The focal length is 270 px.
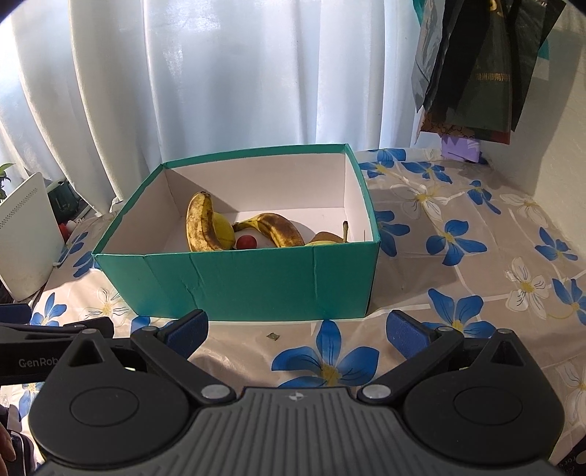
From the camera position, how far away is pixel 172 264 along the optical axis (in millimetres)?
229

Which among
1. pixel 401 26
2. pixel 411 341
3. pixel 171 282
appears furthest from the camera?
pixel 401 26

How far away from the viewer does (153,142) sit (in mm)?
511

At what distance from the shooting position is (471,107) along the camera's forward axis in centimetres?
31.0

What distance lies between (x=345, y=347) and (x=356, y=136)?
0.495 m

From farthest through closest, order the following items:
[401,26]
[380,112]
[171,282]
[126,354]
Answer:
[380,112] > [401,26] > [171,282] > [126,354]

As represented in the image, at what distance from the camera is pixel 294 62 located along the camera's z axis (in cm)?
45.7

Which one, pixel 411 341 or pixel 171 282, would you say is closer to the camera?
pixel 411 341

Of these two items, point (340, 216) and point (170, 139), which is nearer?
point (340, 216)

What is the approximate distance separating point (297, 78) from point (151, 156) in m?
0.360

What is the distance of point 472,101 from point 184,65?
50.7cm

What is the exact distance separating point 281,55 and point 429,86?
293mm

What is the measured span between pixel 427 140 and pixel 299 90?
33.9cm

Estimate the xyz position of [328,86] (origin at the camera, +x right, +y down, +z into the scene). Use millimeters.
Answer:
(67, -337, 501)

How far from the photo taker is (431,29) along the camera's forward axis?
10.85 inches

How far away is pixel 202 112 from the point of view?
1.615ft

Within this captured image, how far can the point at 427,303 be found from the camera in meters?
0.288

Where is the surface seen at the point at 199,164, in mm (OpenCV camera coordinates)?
(-147, -126, 385)

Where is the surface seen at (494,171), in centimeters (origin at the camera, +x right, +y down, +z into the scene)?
(47.0, -17.8, 50.6)

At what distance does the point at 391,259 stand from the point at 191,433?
334 mm

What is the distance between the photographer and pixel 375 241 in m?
0.214

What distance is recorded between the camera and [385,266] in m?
0.334

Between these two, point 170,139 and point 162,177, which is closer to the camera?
point 162,177
